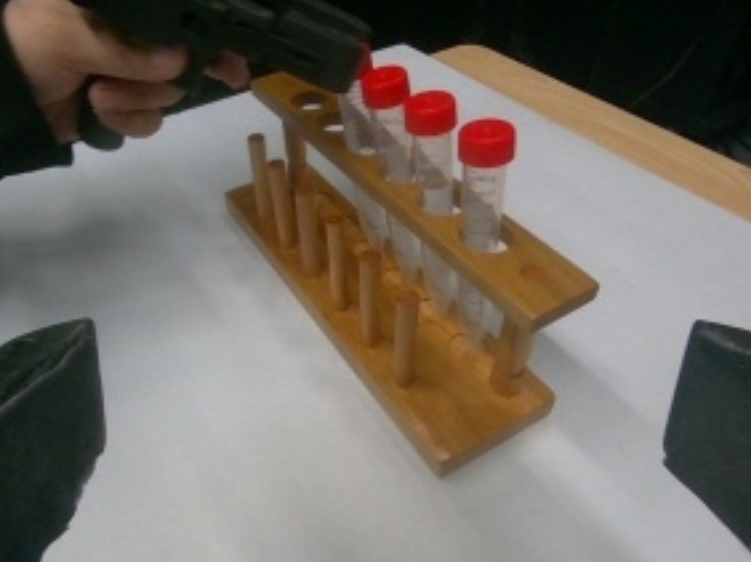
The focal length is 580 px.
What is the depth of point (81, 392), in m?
0.079
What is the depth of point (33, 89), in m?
0.270
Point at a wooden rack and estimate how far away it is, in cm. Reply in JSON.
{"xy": [459, 392], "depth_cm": 27.3}
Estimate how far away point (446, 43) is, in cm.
150.6
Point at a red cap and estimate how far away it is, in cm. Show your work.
Position in the image: (488, 137)
Edges: (459, 142), (515, 142)
Size in the image = 515 − 459 = 56 px
True size ≈ 2.0 cm
Depth = focal length × true size ÷ size in the image = 580 × 2.0 ÷ 56 = 20.7 cm
